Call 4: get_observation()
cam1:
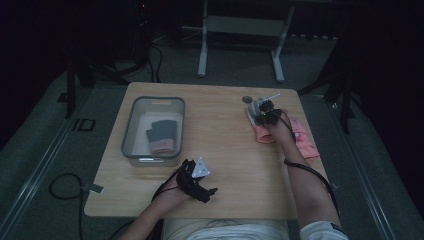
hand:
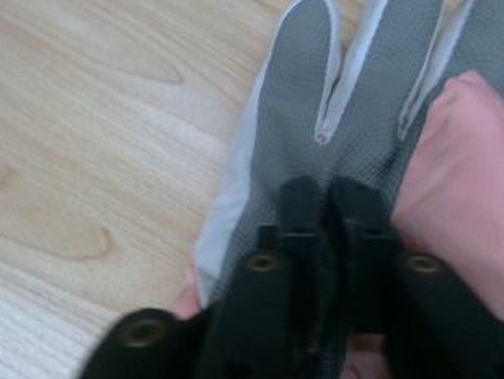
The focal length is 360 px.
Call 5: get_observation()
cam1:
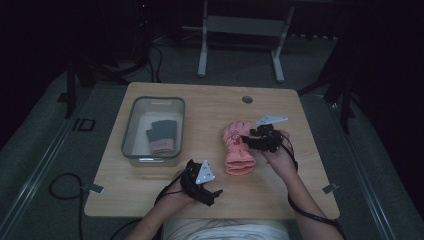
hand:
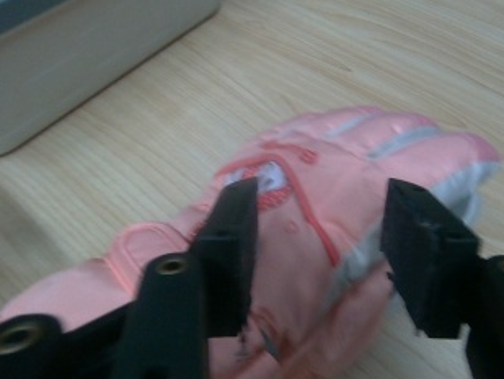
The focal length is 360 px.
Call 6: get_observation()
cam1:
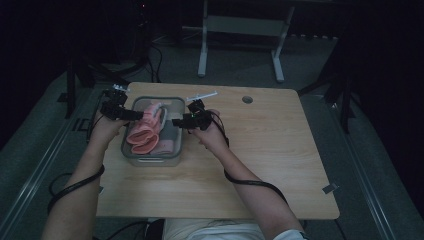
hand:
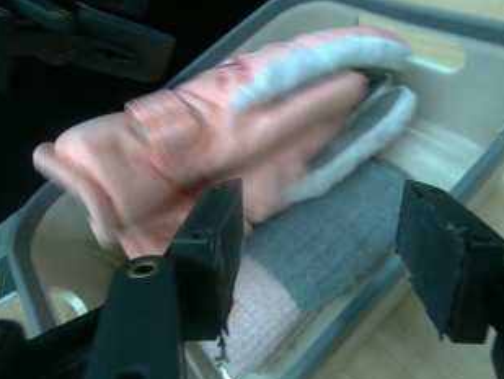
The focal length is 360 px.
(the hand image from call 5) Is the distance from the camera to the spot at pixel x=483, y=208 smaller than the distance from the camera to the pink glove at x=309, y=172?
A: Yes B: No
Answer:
B: No
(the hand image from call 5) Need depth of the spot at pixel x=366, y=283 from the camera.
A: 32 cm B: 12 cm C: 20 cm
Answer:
B: 12 cm
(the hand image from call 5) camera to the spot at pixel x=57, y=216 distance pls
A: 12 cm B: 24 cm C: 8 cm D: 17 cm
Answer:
B: 24 cm
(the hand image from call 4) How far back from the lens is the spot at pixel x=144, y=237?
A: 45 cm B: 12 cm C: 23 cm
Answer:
B: 12 cm
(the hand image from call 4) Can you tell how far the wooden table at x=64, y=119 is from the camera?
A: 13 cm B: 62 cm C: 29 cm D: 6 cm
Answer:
A: 13 cm
